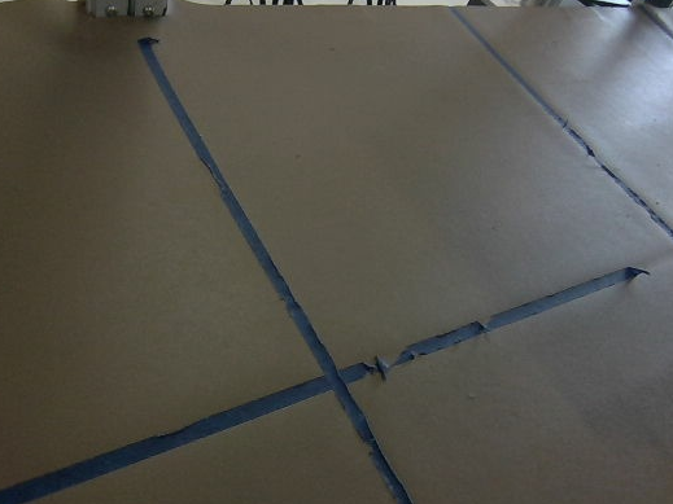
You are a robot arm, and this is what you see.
Camera-to-spot at (336, 53) range?
=> It's about 603 millimeters away.
the spot at (366, 207) vs the spot at (527, 143), which is further away
=> The spot at (527, 143) is further.
I wonder if the spot at (300, 314) is further away from the camera than the spot at (243, 445). True or false?
=> True
Please estimate how far the spot at (366, 207) lies from the spot at (527, 143).
=> The distance is about 225 millimeters.
Tell me the distance from the camera to the spot at (148, 433).
=> Somewhere near 305 millimeters.
Quick one: depth of the spot at (171, 452)?
=> Around 303 millimeters.
The spot at (300, 314) to the spot at (243, 445), how far?
=> ~97 millimeters
